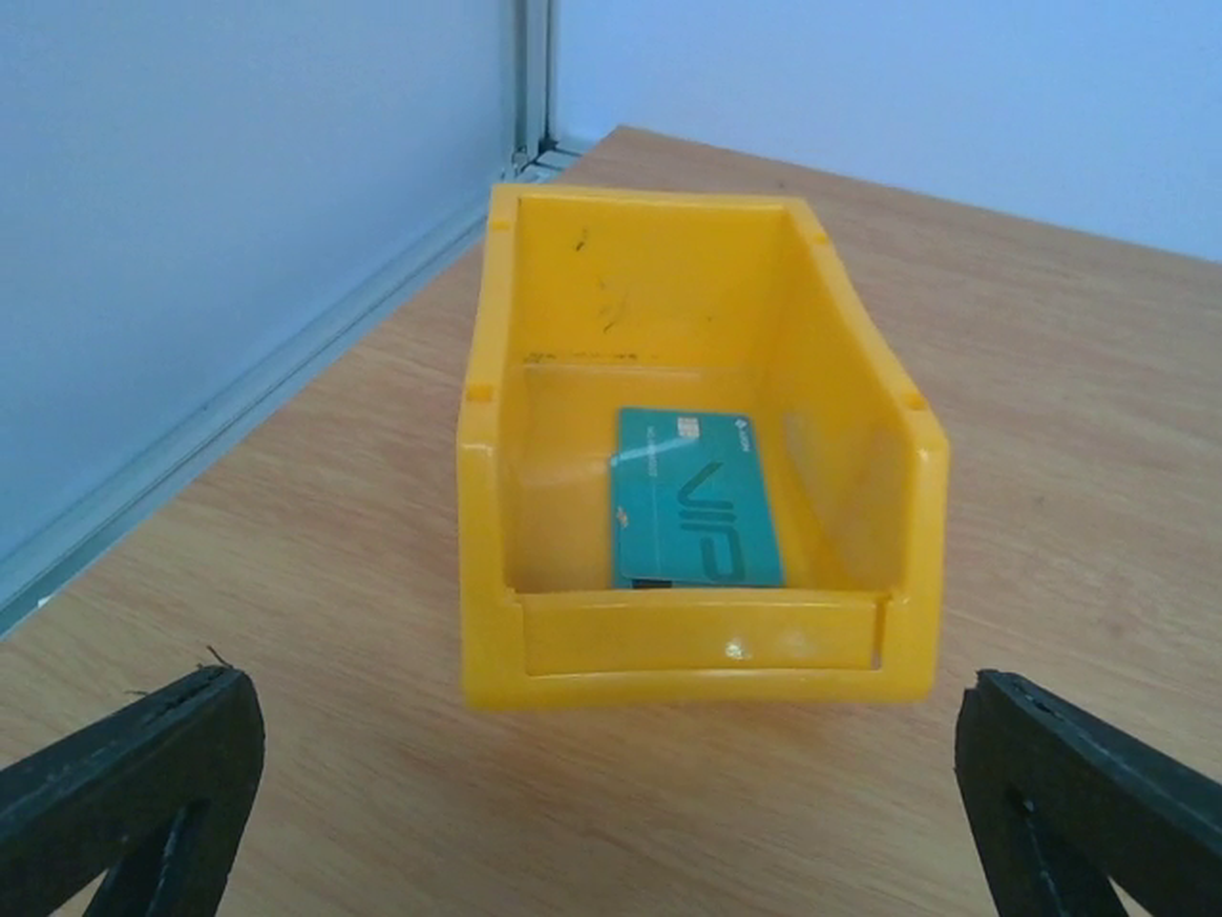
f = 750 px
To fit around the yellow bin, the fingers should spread 12.1 centimeters.
